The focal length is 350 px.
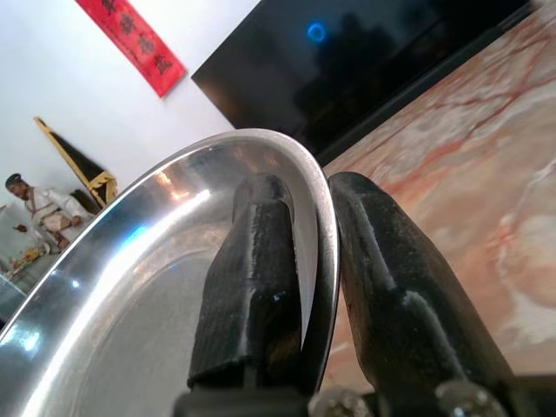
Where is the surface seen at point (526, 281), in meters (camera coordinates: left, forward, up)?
(-0.174, 0.244, -0.053)

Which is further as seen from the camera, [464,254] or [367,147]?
[367,147]

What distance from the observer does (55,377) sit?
0.19 meters

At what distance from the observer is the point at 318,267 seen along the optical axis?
7.7 centimetres

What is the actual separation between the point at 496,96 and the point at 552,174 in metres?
0.28

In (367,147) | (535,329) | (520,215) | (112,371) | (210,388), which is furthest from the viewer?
(367,147)

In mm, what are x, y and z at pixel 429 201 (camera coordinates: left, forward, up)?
(-185, 428, 5)

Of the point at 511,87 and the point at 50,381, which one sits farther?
the point at 511,87

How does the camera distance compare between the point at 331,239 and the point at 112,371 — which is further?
the point at 112,371

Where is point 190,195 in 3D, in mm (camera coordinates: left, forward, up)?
(51, 204, 5)

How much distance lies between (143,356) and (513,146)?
41.9 cm

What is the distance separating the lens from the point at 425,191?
45.6 centimetres

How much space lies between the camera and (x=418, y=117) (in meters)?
0.70

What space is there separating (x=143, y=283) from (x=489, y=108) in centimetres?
53.4

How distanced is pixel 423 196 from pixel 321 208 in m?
0.40

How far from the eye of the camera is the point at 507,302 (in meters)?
0.24

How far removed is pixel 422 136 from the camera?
0.61 metres

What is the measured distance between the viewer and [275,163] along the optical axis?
5.60 inches

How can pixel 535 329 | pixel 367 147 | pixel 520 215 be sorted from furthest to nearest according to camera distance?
pixel 367 147
pixel 520 215
pixel 535 329

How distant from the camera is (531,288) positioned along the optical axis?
23.7cm

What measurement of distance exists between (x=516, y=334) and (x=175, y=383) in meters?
0.21

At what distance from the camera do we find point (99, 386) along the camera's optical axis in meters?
0.17

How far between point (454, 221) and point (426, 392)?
33.2 cm
